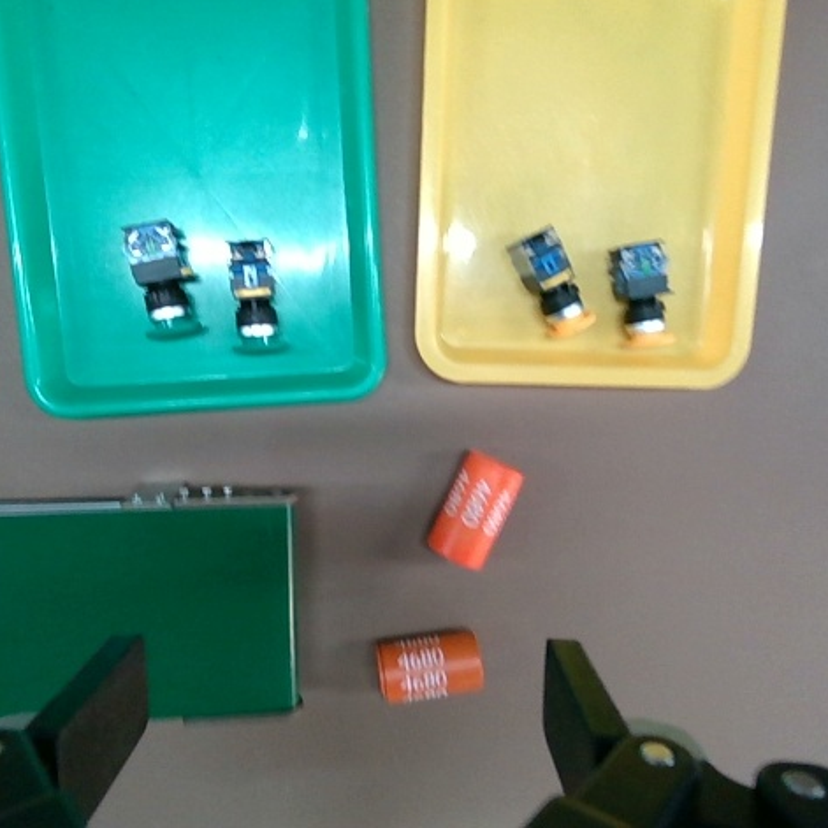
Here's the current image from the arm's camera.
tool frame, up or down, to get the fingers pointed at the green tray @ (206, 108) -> up
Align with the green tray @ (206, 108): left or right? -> left
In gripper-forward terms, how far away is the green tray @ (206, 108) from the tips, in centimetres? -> 35.1
